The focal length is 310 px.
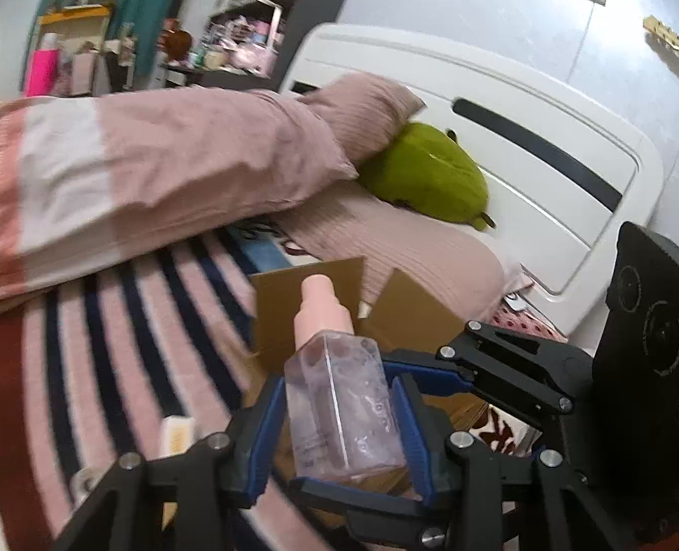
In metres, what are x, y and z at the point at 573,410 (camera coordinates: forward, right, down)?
(0.097, 0.103, 0.057)

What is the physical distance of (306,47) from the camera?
1.174 meters

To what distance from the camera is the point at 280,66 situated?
1243 mm

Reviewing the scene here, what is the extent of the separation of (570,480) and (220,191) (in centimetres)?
53.0

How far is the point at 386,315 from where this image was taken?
31.8 centimetres

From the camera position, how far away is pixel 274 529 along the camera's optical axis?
0.211 metres

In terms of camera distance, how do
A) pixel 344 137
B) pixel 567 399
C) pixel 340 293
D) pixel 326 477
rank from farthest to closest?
pixel 344 137 > pixel 340 293 > pixel 567 399 > pixel 326 477

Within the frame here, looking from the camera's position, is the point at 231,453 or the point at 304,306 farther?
the point at 304,306

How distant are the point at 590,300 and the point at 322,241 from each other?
65.6cm

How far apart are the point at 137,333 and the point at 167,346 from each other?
49 mm

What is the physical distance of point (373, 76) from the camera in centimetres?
59.2

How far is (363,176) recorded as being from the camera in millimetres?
749

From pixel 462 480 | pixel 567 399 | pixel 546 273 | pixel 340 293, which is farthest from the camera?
pixel 546 273

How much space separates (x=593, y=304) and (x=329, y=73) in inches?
48.85

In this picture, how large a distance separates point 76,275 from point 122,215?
11.7cm

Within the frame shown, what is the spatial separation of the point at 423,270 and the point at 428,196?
0.843 ft

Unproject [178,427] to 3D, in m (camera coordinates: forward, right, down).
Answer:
(0.255, -0.164, 0.151)

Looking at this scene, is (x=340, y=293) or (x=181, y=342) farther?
(x=181, y=342)

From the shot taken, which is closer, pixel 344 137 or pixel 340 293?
pixel 340 293

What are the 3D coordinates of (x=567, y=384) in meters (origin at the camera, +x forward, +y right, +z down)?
(0.110, 0.109, 0.049)

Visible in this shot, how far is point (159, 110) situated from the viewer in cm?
43.9

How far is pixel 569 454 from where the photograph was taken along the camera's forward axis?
0.081m

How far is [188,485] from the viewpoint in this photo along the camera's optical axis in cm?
5.4
